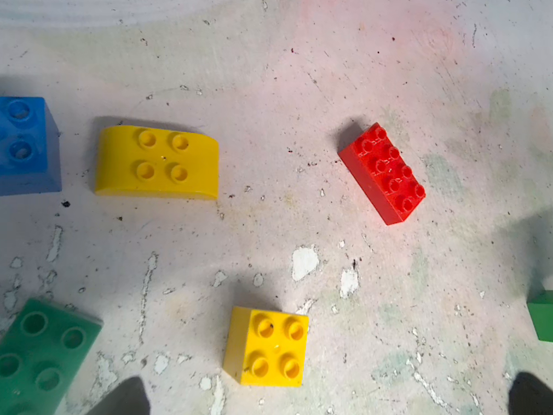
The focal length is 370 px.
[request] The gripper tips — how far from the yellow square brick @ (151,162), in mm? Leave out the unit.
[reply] 144
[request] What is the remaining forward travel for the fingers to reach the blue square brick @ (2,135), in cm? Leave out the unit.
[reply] 8.0
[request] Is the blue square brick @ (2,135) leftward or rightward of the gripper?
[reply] left
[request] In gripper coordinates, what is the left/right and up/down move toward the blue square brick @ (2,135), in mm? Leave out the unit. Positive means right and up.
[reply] -134, 32
